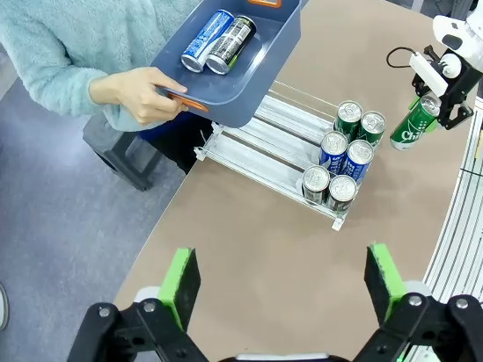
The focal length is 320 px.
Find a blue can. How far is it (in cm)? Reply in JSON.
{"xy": [194, 56], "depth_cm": 54.0}
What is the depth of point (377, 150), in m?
0.736
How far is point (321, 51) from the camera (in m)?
0.864
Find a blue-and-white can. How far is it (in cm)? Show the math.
Position in the image: (361, 150)
Opposite edges: (347, 156), (369, 165)
Size in pixels = sqrt((369 - 347)^2 + (165 - 156)^2) = 24 px
True size: about 4.5 cm
Distance from the camera = focal length * true size / size in pixels = 320 * 4.5 / 24 = 60.0 cm
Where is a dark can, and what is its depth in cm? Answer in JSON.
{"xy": [222, 58], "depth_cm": 53.9}
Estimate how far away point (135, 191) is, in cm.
168.9
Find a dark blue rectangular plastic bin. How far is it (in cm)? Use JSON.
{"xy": [215, 90], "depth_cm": 56.5}
